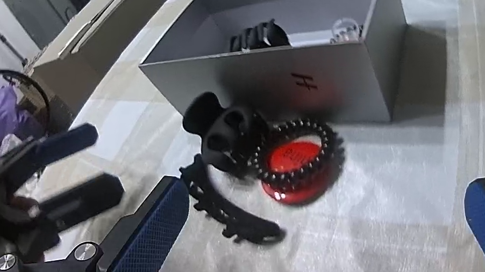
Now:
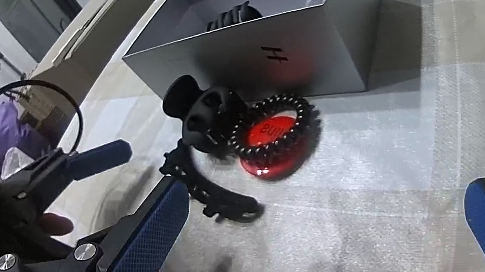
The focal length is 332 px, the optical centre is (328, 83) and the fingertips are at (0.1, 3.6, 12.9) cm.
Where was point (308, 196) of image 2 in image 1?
[330, 224]
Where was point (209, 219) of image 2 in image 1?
[227, 239]
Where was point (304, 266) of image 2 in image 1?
out of view
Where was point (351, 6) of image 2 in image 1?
[380, 37]
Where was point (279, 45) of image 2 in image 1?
[310, 73]
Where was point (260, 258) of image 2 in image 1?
out of view
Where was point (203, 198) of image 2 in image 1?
[221, 218]
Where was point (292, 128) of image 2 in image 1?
[317, 157]
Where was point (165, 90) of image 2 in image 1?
[186, 106]
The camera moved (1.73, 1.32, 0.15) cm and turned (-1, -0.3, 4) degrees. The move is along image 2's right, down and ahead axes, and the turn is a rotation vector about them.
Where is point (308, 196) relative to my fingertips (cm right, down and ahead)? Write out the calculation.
Match in image 1: (330, 224)
Lens distortion: small
Without the rotation = (330, 224) rotated by (1, 0.3, -4) degrees = (341, 217)
Shift in x = 341 - 308 = 33 px
Pixels from centre = 341 - 328 = 13 px
Depth = (focal length × move right - pixels from centre × move ahead) / shift = (332 × 1.73 - 13 × 0.15) / 33 = (574.36 - 1.95) / 33 = 572.41 / 33 = 17.3 cm
Right of the camera ≈ -1.1 cm
Down from the camera ≈ 6.2 cm
Offset = (right, down, depth) - fingertips = (-1.1, 6.2, 17.3) - (0.1, 3.6, 12.9) = (-1.2, 2.6, 4.4) cm
Between the fingers? no
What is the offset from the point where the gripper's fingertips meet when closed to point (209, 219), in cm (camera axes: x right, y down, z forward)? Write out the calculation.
Match in image 1: (227, 239)
Lens distortion: large, but it has little effect on this depth
Without the rotation = (227, 239) rotated by (1, 0.3, -4) degrees = (241, 238)
Shift in x = 241 - 209 = 32 px
Pixels from centre = 241 - 328 = -87 px
Depth = (focal length × move right - pixels from centre × move ahead) / shift = (332 × 1.73 - (-87) × 0.15) / 32 = (574.36 - (-13.05)) / 32 = 587.41 / 32 = 18.4 cm
Right of the camera ≈ -7.4 cm
Down from the camera ≈ 8.4 cm
Offset = (right, down, depth) - fingertips = (-7.4, 8.4, 18.4) - (0.1, 3.6, 12.9) = (-7.5, 4.8, 5.5) cm
Between the fingers? no
